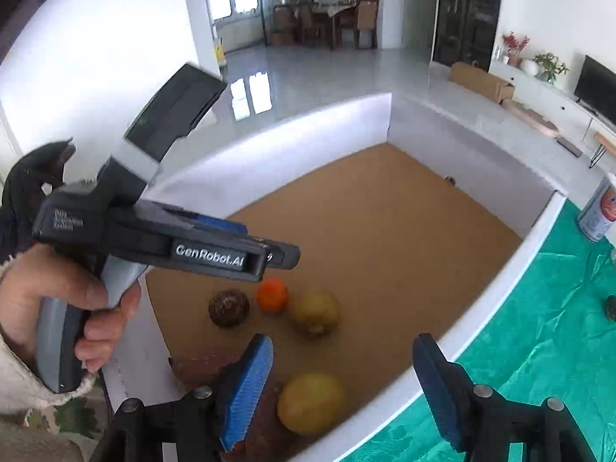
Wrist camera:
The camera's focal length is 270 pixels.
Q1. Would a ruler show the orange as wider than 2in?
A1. no

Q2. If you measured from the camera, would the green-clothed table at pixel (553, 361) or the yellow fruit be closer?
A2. the yellow fruit

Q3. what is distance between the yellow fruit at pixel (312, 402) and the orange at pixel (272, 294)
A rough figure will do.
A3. about 4in

